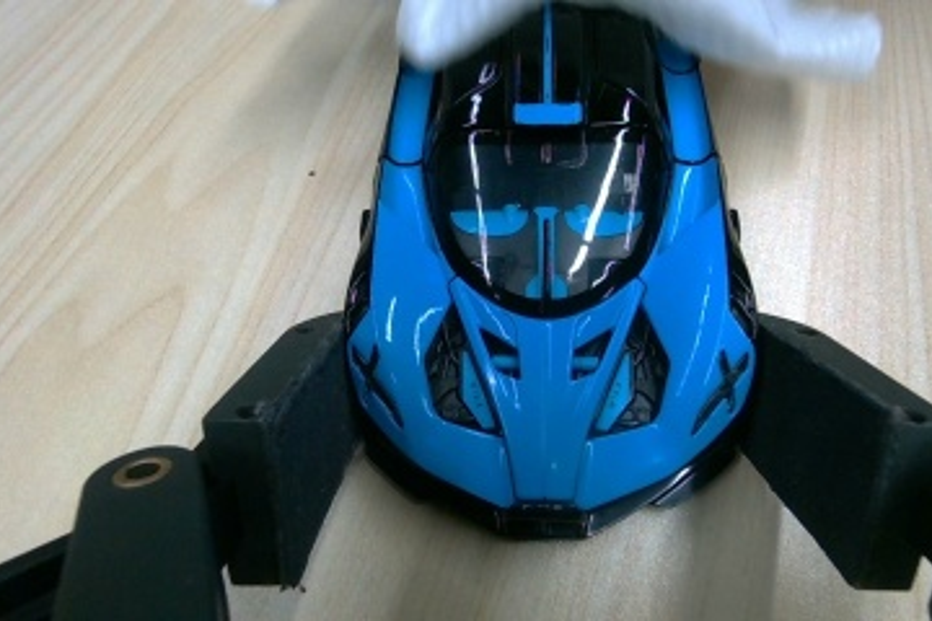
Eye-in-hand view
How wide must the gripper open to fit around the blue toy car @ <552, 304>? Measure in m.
0.061 m

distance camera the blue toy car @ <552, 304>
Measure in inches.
3.2 in

